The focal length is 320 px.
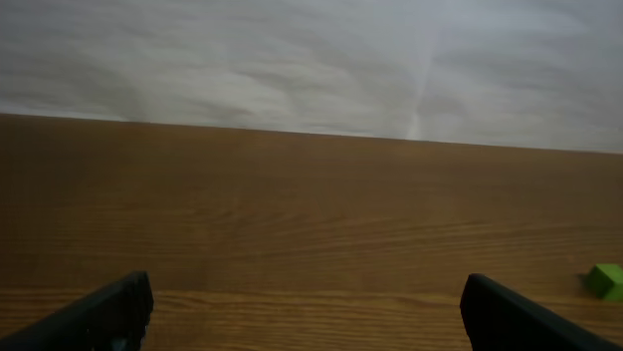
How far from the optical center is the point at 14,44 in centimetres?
51.6

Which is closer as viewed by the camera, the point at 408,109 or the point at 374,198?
the point at 374,198

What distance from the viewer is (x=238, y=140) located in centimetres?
58.5

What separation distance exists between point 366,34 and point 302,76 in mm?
131

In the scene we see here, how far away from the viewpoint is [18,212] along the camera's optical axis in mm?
360

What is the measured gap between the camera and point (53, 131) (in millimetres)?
543

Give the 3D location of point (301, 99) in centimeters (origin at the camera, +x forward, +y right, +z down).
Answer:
(60.7, -2.0, -14.3)

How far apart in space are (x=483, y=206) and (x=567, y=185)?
20.6 centimetres

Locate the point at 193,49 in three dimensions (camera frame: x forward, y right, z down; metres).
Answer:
(0.544, -0.202, -0.216)

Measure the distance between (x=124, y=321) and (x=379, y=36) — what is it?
0.57m

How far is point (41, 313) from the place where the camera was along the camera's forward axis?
0.859ft

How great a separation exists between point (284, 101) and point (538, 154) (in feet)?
1.74

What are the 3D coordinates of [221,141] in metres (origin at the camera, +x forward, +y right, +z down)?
(0.574, -0.162, -0.062)

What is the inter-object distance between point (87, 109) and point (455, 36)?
26.60 inches

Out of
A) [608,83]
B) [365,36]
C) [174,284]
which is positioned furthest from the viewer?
[608,83]

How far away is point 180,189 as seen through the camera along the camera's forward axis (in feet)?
1.42

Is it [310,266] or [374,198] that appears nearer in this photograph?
[310,266]

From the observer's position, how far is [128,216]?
376 millimetres

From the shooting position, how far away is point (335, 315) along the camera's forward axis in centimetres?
29.4

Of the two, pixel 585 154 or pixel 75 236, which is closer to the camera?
pixel 75 236

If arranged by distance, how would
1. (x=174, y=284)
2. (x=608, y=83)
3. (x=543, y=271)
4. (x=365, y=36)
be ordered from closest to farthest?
(x=174, y=284), (x=543, y=271), (x=365, y=36), (x=608, y=83)

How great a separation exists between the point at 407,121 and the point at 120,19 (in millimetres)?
538

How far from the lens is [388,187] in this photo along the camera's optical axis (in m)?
0.49
